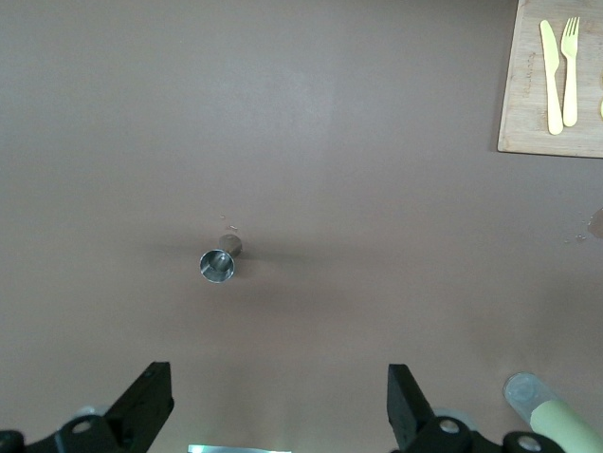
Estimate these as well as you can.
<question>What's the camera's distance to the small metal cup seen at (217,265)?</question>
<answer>~52.6 centimeters</answer>
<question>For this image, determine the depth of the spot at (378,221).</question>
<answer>~62.3 centimeters</answer>
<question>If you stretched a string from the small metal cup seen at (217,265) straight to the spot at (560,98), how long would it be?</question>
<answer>~59.2 centimeters</answer>
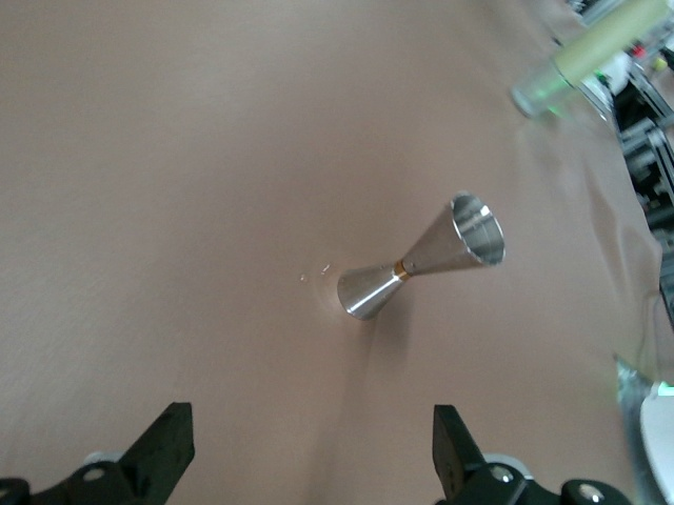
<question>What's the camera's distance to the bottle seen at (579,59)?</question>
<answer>~64.1 centimeters</answer>
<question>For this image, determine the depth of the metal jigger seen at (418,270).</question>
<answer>~26.2 centimeters</answer>
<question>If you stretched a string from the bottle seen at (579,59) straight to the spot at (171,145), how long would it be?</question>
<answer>~66.0 centimeters</answer>
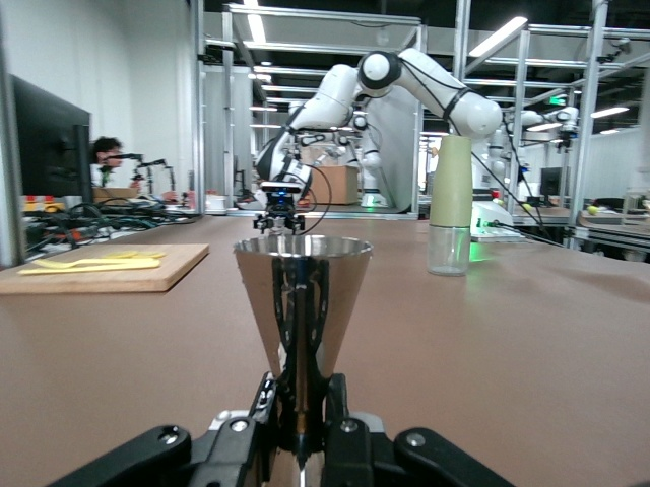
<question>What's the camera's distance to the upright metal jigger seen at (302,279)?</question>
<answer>~11.2 centimeters</answer>
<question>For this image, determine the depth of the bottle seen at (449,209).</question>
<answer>~65.0 centimeters</answer>
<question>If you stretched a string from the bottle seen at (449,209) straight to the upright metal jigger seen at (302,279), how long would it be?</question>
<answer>~58.1 centimeters</answer>
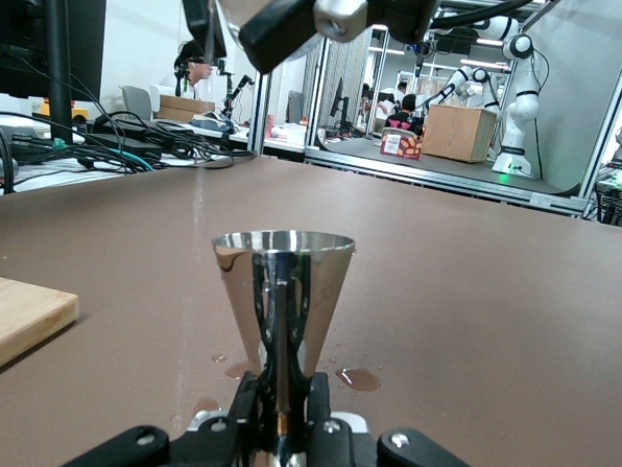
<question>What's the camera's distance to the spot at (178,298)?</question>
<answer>~33.5 centimeters</answer>
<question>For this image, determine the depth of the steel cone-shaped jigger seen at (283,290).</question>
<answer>~11.1 centimeters</answer>
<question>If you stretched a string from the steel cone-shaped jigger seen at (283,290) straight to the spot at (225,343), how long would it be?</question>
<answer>~19.0 centimeters</answer>
